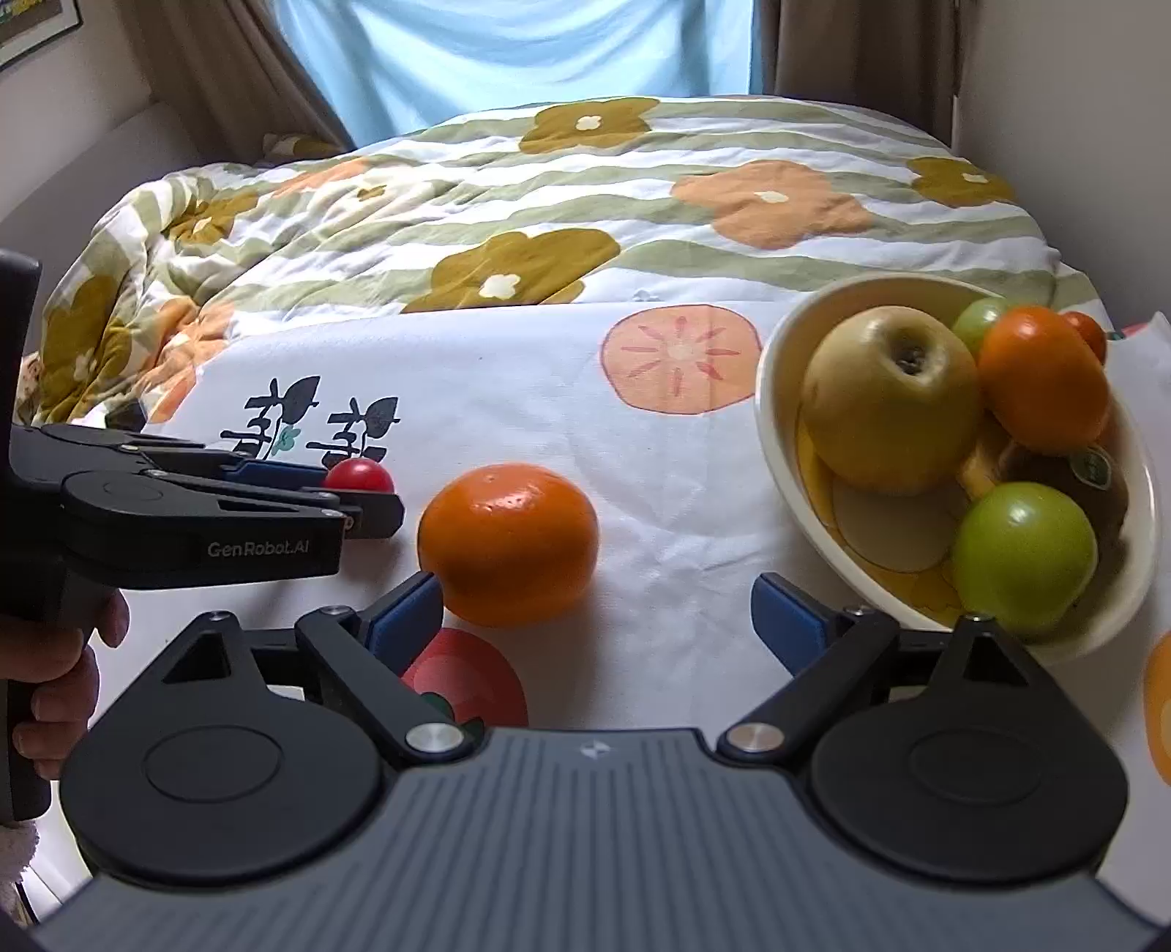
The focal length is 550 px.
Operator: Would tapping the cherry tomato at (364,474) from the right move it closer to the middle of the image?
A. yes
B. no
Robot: B. no
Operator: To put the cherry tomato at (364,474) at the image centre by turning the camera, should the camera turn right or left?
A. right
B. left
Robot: B. left
